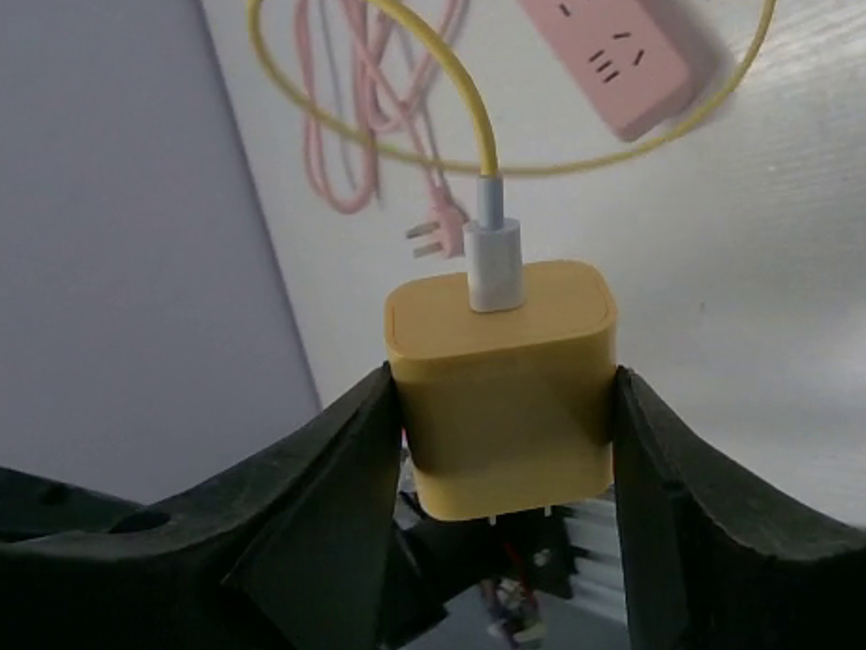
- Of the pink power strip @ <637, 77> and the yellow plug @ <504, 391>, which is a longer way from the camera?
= pink power strip
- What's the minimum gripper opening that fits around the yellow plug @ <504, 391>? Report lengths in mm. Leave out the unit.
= 40
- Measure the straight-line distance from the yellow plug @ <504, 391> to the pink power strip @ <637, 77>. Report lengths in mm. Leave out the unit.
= 233
